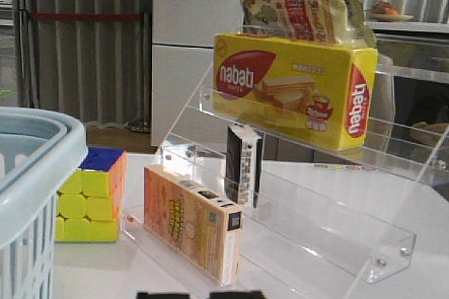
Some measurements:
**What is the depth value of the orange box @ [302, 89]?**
18.8in

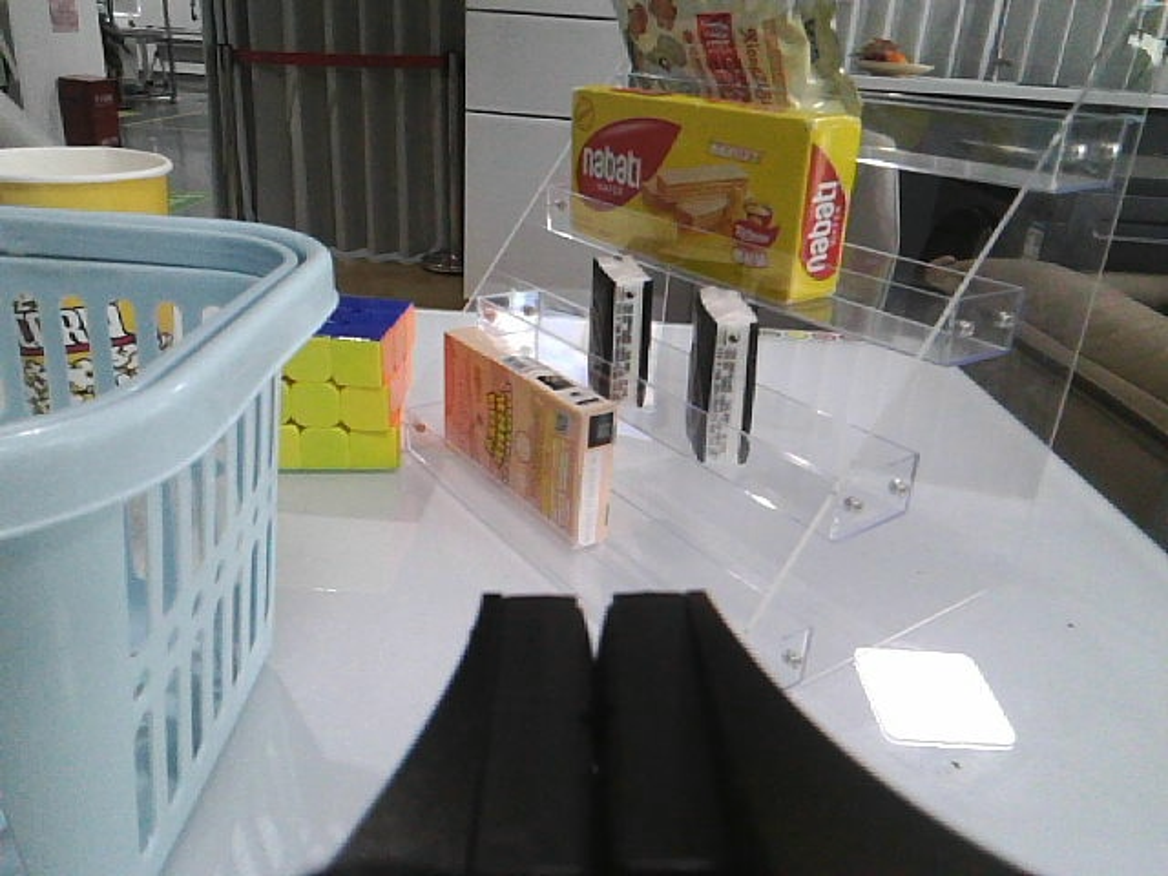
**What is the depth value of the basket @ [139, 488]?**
7.8in

